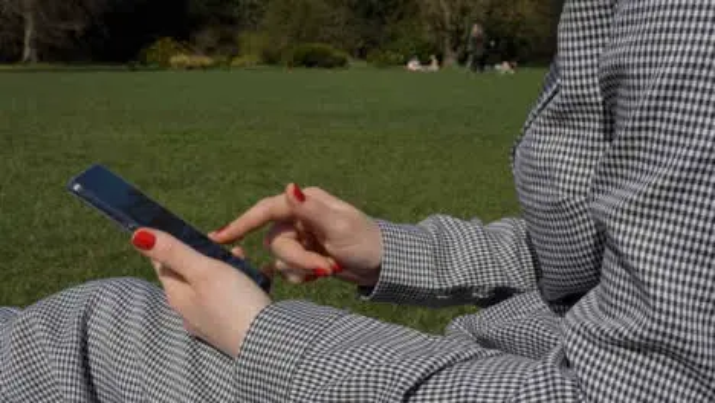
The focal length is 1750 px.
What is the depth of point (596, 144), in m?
1.08
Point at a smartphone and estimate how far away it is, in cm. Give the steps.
Location: (148, 216)
Edge pixels: (74, 177), (269, 281)
Size in the image = √((269 - 74)² + (281 - 177)²) = 221 px
Physical size ≈ 15.0 cm
Distance = focal length · physical size / size in the image = 1750 · 15.0 / 221 = 118.8 cm
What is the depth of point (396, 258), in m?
1.35
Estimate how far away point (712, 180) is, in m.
0.98
